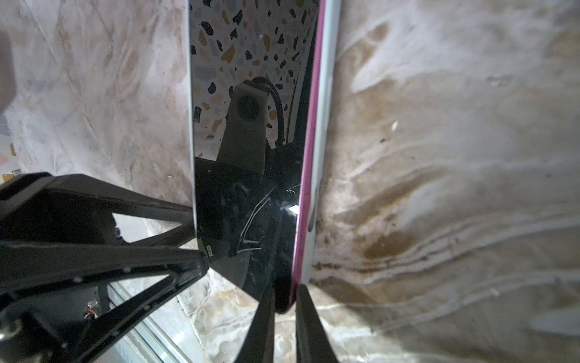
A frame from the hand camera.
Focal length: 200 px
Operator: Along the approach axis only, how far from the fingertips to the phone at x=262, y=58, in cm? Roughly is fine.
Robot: 4 cm.
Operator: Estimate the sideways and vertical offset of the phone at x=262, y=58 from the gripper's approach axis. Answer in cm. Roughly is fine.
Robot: 1 cm left, 9 cm up.
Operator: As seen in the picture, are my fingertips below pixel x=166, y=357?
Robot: No.
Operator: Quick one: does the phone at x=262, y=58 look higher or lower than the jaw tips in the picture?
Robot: Higher.
